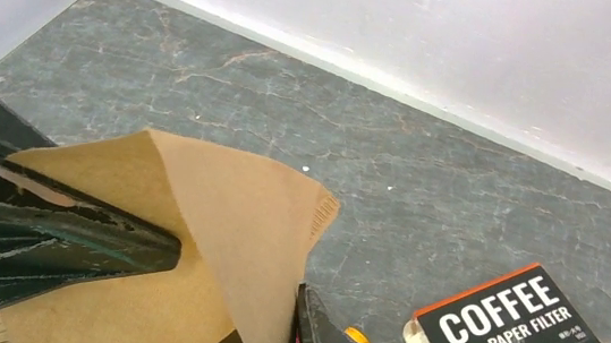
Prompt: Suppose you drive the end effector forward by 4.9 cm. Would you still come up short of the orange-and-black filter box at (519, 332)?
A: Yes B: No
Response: A

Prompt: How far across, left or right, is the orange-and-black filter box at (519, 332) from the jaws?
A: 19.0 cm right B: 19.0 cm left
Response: A

